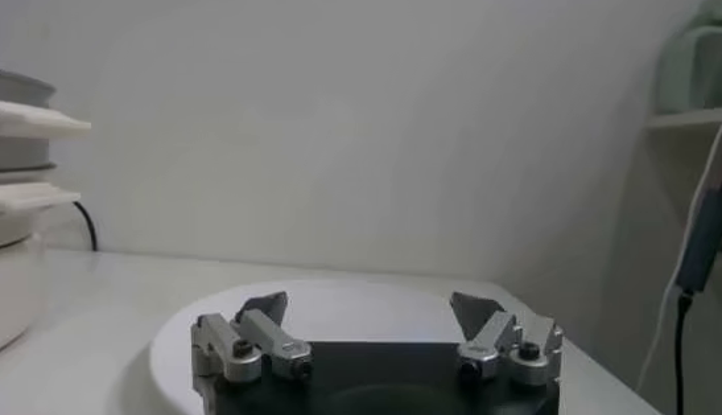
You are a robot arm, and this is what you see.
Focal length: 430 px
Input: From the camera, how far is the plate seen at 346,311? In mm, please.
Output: About 494 mm.
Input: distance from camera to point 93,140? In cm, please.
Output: About 64.4 cm.
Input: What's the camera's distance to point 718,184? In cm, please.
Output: About 60.1 cm.
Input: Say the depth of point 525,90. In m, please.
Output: About 0.710 m.
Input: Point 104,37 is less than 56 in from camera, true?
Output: Yes.
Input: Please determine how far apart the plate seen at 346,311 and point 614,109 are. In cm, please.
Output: About 58.2 cm.
